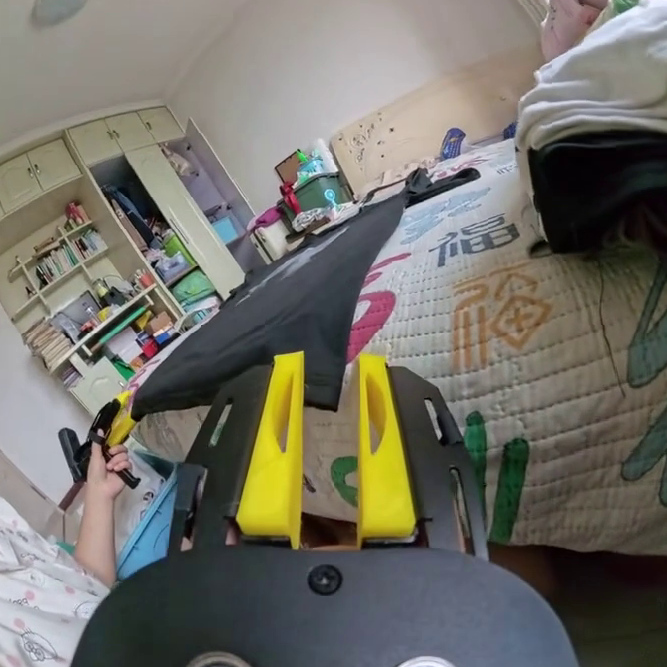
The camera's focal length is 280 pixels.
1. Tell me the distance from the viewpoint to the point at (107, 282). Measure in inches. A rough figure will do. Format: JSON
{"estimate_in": 111}
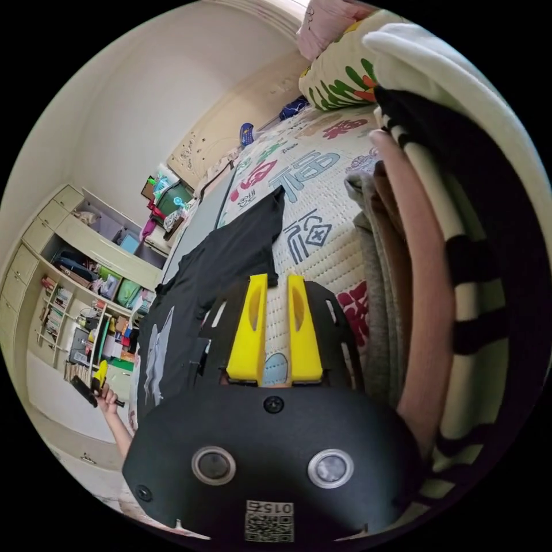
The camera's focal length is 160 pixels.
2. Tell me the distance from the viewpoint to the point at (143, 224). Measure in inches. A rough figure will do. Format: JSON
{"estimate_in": 97}
